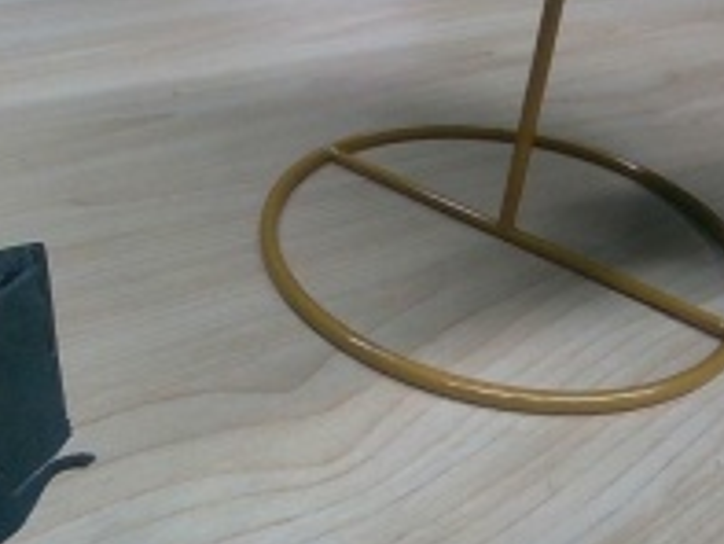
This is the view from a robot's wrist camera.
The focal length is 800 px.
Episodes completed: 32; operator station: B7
Input: Can you tell me whether the stand seen at column 512, row 270 or the worktop seen at column 45, row 90 is closer to the camera? Reply in plain English.
Output: It's the stand.
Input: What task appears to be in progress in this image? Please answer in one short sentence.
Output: The gripper appears to be near a metal stand, but the exact task is not clear from this view.
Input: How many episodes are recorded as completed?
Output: 32 episodes
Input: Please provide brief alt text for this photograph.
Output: Round gold-coloured metal base on a pale wood-grain surface
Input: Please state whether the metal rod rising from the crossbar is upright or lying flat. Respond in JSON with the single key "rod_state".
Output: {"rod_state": "upright"}
